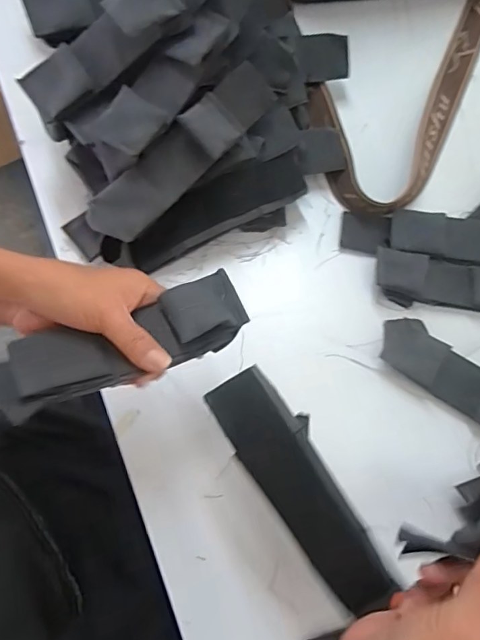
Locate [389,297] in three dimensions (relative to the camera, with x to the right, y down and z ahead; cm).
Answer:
(15.1, -2.2, 45.9)

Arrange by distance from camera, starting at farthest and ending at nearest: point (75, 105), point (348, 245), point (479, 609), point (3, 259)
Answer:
point (348, 245), point (75, 105), point (3, 259), point (479, 609)

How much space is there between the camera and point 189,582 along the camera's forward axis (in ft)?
1.313

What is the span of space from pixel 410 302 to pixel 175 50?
310mm

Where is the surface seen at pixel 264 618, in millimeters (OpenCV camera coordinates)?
(23, 243, 388)

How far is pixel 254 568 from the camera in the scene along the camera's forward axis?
1.318 feet

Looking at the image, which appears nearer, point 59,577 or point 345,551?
point 345,551

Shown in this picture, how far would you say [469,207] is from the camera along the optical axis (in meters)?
0.486

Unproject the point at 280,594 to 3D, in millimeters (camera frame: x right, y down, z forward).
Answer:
(36, 228, 394)

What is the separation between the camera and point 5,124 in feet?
4.268

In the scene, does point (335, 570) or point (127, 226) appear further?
point (127, 226)

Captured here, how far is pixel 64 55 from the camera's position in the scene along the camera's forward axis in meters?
0.410

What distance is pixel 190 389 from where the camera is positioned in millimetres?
450

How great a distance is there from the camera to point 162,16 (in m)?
0.386

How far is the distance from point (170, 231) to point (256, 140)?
0.396ft

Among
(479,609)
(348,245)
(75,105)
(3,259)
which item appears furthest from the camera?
(348,245)

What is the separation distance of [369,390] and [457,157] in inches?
11.19

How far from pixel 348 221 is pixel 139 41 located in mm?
250

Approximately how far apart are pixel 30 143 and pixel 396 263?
410 mm

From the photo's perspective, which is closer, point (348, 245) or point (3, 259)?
point (3, 259)

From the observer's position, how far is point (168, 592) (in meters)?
0.398

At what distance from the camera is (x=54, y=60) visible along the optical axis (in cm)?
41.0

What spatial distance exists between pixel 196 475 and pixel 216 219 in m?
0.234
